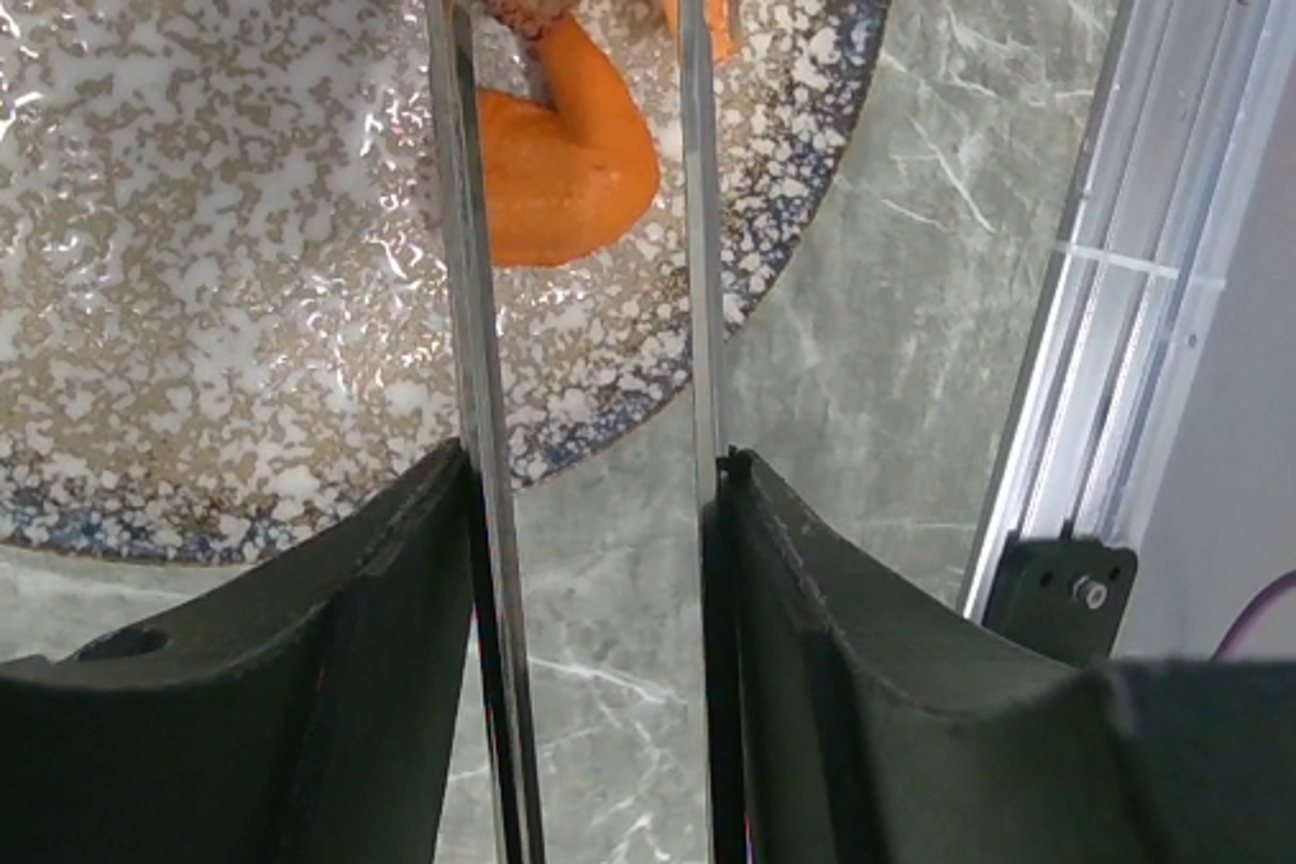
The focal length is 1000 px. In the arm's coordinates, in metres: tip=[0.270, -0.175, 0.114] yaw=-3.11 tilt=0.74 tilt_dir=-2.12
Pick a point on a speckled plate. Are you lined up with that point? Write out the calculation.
Speckled plate: pixel (139, 305)
Where the gripper would land if it went straight down: (434, 320)
Gap right in the picture ≈ -0.061 m
Gap up in the picture ≈ 0.010 m
Picture right, in the arm's axes = (cos(yaw), sin(yaw)) = (cos(-3.11), sin(-3.11)) = (-1.000, -0.032)
Picture up, in the arm's axes = (-sin(yaw), cos(yaw)) = (0.032, -1.000)
Move = gap right × picture right + gap up × picture up = -0.061 × (-1.000, -0.032) + 0.010 × (0.032, -1.000) = (0.061, -0.008) m
Goal = tip + move = (0.270, -0.175) + (0.061, -0.008) = (0.331, -0.183) m
Length of the move = √(0.061² + (-0.008)²) = 0.062 m
Lined up (within 0.02 m)? 0.062 ≥ 0.02, so no
